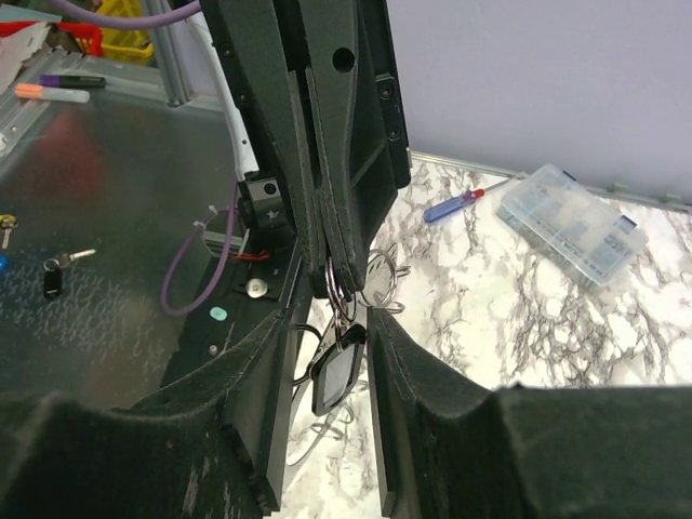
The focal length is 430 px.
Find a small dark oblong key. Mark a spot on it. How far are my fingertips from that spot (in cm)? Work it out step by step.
Where the fingertips would meet: at (332, 318), depth ≈ 14.9 cm
Small dark oblong key: at (51, 276), depth ≈ 57.3 cm
Forward = object depth − fingertip depth = 57.3 − 14.9 = 42.4 cm
Right of the fingertips ≈ -40.2 cm
Down from the fingertips ≈ -0.1 cm
Straight-line distance = √(forward² + right² + down²) = √(42.4² + (-40.2)² + (-0.1)²) = 58.4 cm
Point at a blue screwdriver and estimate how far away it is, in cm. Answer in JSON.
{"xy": [450, 205], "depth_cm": 69.4}
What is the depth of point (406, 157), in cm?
19.4
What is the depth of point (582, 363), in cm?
58.4
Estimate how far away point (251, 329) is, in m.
0.566
